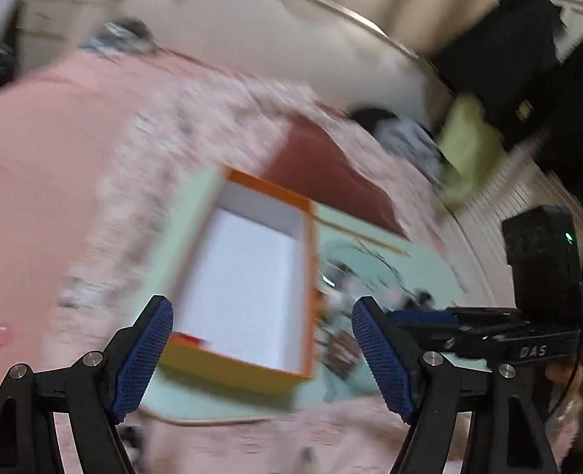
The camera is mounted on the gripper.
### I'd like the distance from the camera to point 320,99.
I'd estimate 137cm.

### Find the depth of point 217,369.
20cm from the camera.

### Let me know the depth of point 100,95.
Point 100,95 sits about 68cm away.

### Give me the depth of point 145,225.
Estimated at 37cm.

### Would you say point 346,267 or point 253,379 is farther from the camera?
It's point 346,267.

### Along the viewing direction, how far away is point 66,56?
Its depth is about 75cm.

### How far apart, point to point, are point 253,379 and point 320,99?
Close to 144cm.

